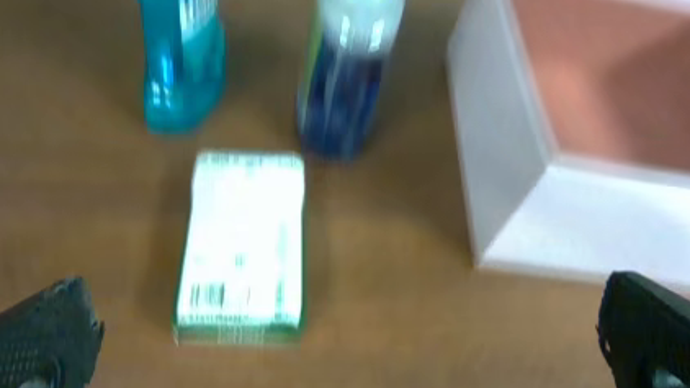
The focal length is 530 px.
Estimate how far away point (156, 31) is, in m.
0.271
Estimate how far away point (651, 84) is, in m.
0.438
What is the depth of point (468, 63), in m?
0.361
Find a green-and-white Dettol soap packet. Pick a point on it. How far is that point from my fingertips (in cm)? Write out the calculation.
Where the fingertips would meet: at (351, 304), depth: about 9.5 cm
Green-and-white Dettol soap packet: at (239, 300), depth: about 22.8 cm
Forward = object depth - fingertip depth = 22.8 - 9.5 = 13.3 cm
Right of the fingertips: about -4.9 cm
Down from the fingertips: about 4.6 cm
Straight-line distance = sqrt(forward^2 + right^2 + down^2) = sqrt(13.3^2 + (-4.9)^2 + 4.6^2) = 14.9 cm
